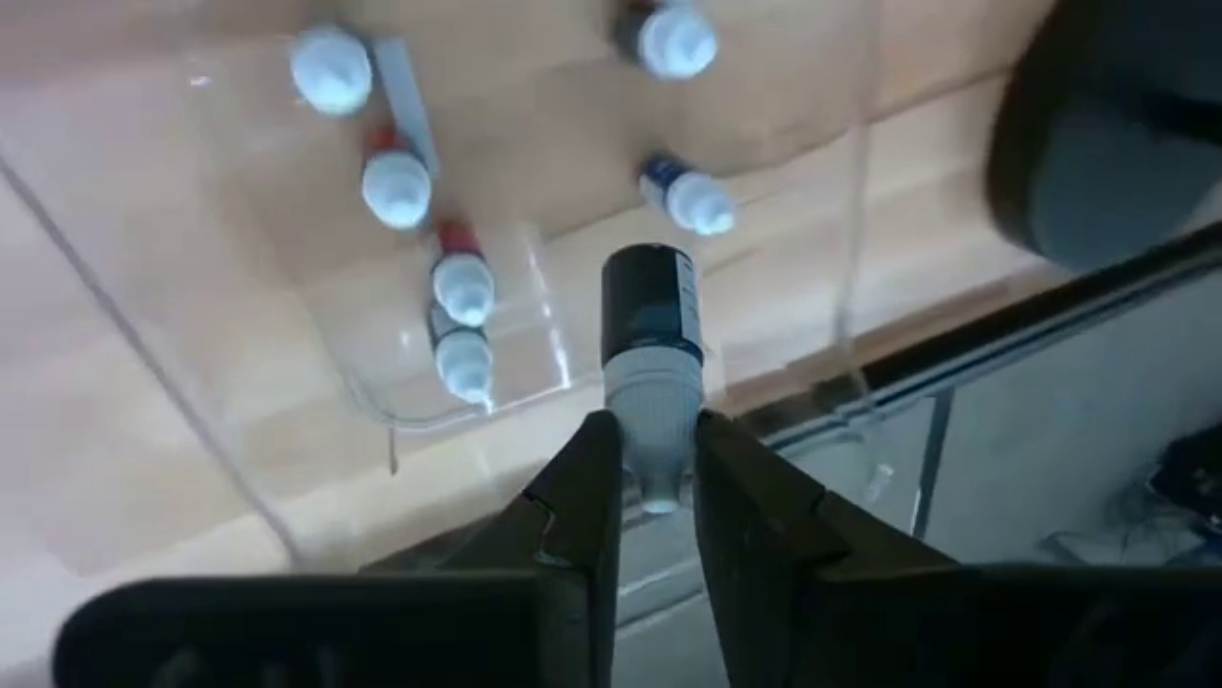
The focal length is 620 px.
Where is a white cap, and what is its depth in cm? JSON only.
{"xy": [329, 56], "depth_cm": 14.5}
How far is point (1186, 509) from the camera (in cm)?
265.1
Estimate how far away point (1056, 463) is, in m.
2.304
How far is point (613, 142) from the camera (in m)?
0.220
